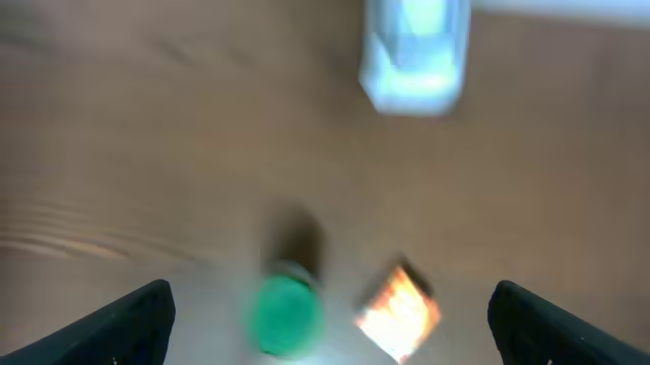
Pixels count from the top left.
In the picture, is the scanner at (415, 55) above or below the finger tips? above
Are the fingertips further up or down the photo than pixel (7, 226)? down
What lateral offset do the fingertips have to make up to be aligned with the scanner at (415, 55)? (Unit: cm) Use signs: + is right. 8.9
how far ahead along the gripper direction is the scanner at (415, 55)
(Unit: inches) 11.2
